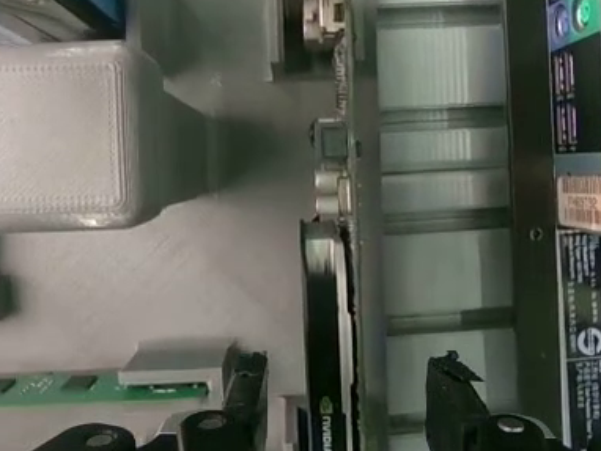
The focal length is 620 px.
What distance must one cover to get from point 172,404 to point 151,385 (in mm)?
11

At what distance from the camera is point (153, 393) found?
8.56 inches

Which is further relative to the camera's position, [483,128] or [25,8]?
[483,128]

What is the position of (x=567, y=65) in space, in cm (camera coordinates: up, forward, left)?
(5.4, 20.4, -9.1)

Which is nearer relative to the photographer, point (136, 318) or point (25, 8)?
point (25, 8)

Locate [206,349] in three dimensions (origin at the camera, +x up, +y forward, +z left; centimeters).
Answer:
(-4.6, 23.8, 3.5)

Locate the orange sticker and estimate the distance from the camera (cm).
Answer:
[582,205], 20.0 cm

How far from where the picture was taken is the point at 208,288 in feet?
0.781

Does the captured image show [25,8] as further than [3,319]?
No

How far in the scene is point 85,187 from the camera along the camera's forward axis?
0.093 metres

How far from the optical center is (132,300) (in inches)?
9.38

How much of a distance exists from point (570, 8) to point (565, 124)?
0.039 metres

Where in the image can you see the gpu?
(328,425)

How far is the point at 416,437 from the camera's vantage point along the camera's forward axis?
0.250 m

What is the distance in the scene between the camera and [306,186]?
23.5 cm

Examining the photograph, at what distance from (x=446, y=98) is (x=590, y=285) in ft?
0.289

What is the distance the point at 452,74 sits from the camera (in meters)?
0.236

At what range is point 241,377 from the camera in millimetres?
135

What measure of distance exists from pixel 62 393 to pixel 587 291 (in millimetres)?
190
